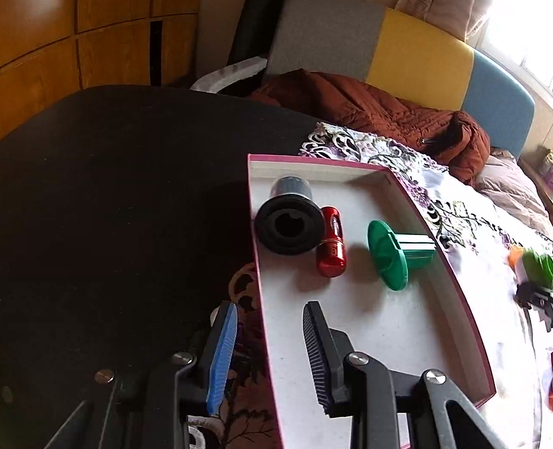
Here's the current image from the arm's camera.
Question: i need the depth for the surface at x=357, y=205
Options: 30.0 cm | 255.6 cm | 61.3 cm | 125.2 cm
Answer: 30.0 cm

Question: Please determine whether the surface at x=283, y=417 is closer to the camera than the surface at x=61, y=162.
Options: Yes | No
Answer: Yes

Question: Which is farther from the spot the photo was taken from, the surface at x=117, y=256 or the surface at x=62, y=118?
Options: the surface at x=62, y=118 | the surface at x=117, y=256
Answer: the surface at x=62, y=118

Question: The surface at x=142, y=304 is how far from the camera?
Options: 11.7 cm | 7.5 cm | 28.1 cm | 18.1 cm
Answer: 18.1 cm

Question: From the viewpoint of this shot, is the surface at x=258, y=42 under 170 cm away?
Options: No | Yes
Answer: Yes

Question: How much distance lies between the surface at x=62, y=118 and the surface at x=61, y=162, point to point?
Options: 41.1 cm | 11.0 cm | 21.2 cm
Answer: 21.2 cm

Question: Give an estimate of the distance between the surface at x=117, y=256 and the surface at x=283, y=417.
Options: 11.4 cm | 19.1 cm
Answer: 19.1 cm

